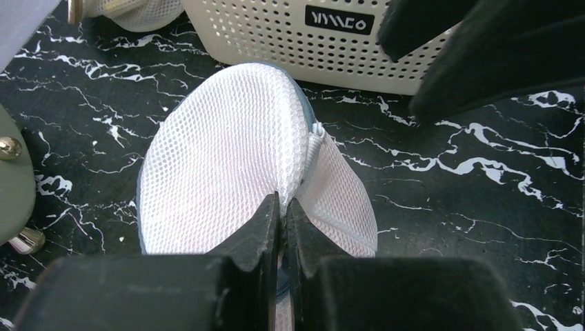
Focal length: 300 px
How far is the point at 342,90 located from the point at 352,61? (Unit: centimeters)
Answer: 5.6
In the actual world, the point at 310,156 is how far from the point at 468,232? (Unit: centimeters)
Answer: 21.1
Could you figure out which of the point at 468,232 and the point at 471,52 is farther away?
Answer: point at 468,232
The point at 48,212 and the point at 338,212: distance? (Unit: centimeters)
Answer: 32.0
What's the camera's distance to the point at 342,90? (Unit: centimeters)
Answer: 34.4
